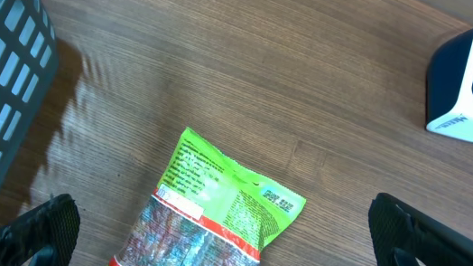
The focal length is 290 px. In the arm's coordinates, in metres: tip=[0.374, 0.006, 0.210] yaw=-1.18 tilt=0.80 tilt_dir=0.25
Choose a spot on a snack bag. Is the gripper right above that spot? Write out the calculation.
Snack bag: pixel (219, 210)
Spot straight below the gripper: (194, 208)
Error right in the image ≈ 0.024 m
Error up in the image ≈ -0.001 m
Image right, in the arm's axes = (cos(yaw), sin(yaw)) = (cos(-1.18), sin(-1.18)) = (0.381, -0.925)
Image up, in the arm's axes = (-sin(yaw), cos(yaw)) = (0.925, 0.381)
Move = error right × image right + error up × image up = 0.024 × (0.381, -0.925) + (-0.001) × (0.925, 0.381) = (0.008, -0.023) m
Target = tip + move = (0.374, 0.006) + (0.008, -0.023) = (0.382, -0.017) m
Distance to move = √(0.008² + (-0.023)²) = 0.024 m
Lined up (within 0.02 m)? 0.024 ≥ 0.02, so no
